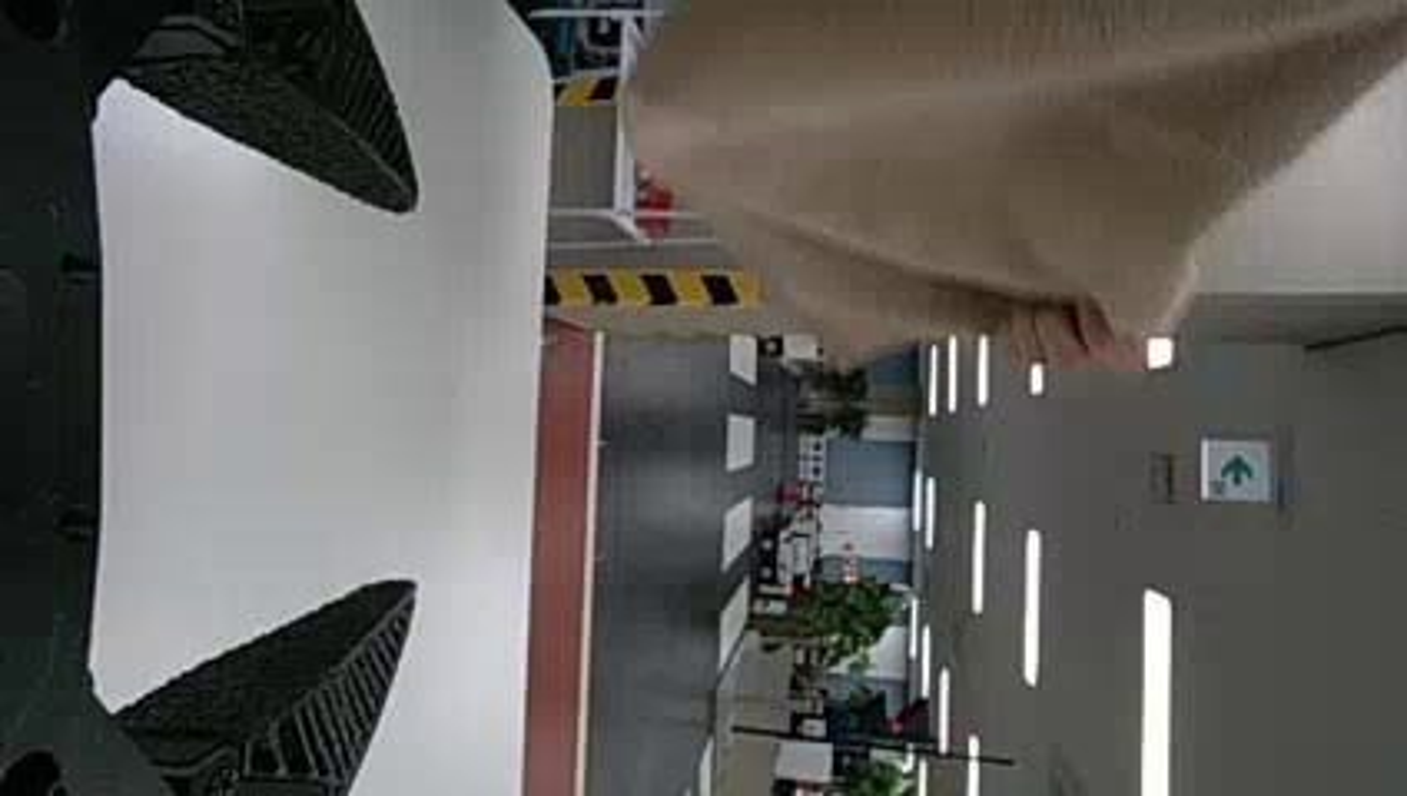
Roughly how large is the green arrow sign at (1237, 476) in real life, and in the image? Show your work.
Real size ~ 23.9 cm
Endpoints: (1237, 439), (1237, 502)
Apparent size = 502 - 439 = 63 px
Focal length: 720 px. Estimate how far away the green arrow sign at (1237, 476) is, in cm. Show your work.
Distance = focal length * real size / apparent size = 720 * 23.9 / 63 = 273.1 cm
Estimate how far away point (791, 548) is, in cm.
934.8
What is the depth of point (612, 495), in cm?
347.0
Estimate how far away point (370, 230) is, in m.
0.397
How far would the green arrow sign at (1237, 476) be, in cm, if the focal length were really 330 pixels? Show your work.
Distance = focal length * real size / apparent size = 330 * 23.9 / 63 = 125.2 cm
